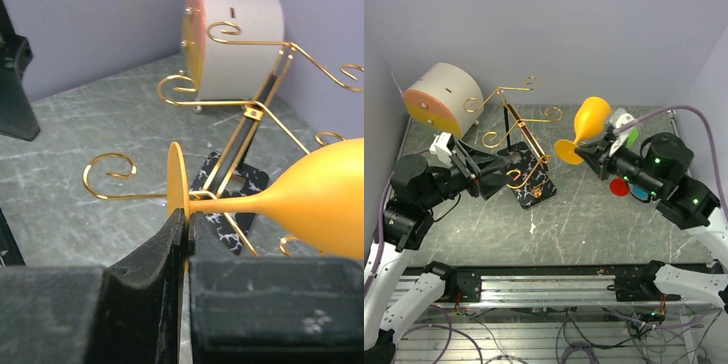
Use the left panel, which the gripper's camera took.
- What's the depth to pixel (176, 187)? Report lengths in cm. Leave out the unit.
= 17.4
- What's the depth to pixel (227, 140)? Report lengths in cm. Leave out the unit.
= 70.2
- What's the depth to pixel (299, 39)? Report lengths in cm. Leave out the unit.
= 66.8
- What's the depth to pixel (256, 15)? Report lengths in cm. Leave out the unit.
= 56.9
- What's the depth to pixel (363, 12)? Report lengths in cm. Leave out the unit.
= 52.3
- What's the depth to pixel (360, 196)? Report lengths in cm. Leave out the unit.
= 15.4
